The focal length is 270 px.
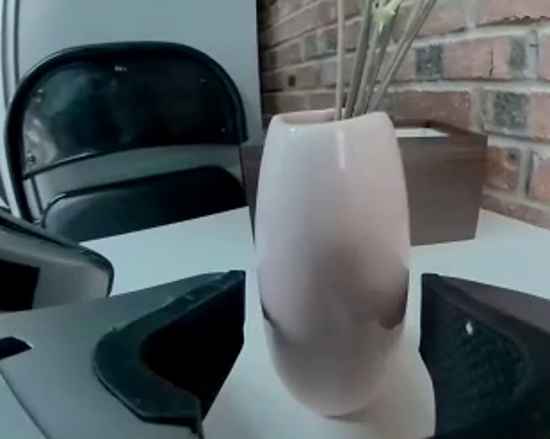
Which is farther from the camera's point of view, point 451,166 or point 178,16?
point 178,16

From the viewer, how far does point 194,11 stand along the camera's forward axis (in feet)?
1.376

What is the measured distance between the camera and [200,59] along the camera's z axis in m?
0.429

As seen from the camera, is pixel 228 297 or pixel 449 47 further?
pixel 449 47

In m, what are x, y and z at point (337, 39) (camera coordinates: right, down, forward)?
(0.099, -0.297, 0.373)

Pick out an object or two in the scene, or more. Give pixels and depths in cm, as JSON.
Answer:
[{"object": "white vase", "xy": [333, 247], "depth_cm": 7.0}]

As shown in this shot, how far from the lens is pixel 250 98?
1.762ft

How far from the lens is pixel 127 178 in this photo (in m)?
0.488

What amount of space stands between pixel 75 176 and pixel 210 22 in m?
0.390

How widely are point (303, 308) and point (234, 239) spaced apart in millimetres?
194

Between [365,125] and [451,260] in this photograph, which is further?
[451,260]

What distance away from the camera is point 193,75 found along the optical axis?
0.437 m

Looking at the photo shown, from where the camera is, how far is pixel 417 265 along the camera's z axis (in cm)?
19.2

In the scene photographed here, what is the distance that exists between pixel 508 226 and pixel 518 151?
0.248 ft

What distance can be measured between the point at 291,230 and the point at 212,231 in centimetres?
22.4

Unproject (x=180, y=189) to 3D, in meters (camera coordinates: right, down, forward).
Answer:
(-0.180, -0.053, 0.510)

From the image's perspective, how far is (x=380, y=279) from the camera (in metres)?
0.073

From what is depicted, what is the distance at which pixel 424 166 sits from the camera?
18.2cm
